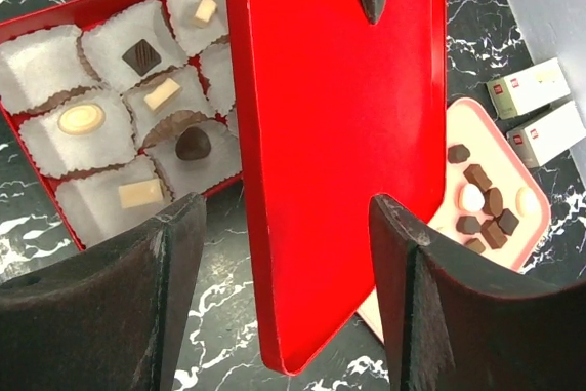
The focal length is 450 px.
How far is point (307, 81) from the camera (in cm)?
19.6
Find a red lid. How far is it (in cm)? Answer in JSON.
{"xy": [341, 78], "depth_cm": 22.4}
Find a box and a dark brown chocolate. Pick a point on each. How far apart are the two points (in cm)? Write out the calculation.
Box: at (532, 87), depth ≈ 59.7 cm
Dark brown chocolate: at (194, 144), depth ≈ 42.6 cm
Difference in the image plane ≈ 41.9 cm
Depth difference = 59.7 - 42.6 = 17.1 cm
Straight-line distance = sqrt(difference in the image plane^2 + depth difference^2) = sqrt(41.9^2 + 17.1^2) = 45.3 cm
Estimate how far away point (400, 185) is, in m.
0.30
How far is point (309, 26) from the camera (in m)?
0.20
